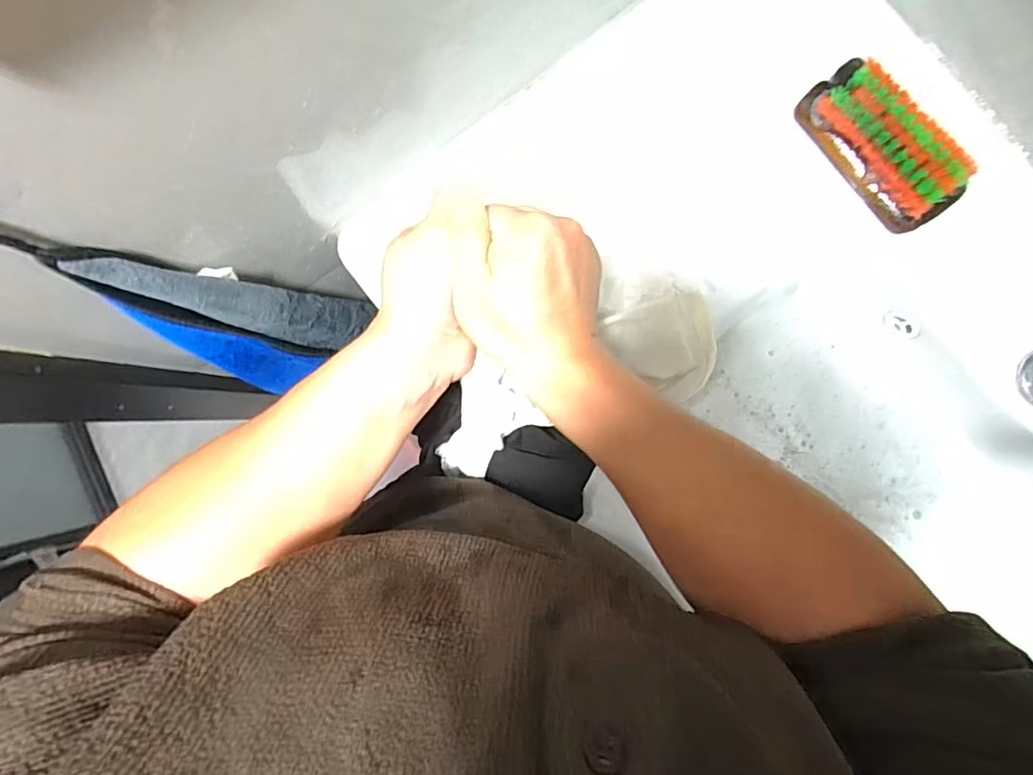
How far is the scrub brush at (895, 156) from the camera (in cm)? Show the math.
Opposite edges: (830, 77), (943, 211)
Physical size across the line of sight ≈ 14.0 cm
Apparent size = √((943 - 830)² + (211 - 77)²) = 175 px
Focal length ≈ 540 px
Depth = focal length · physical size / apparent size = 540 · 14.0 / 175 = 43.2 cm
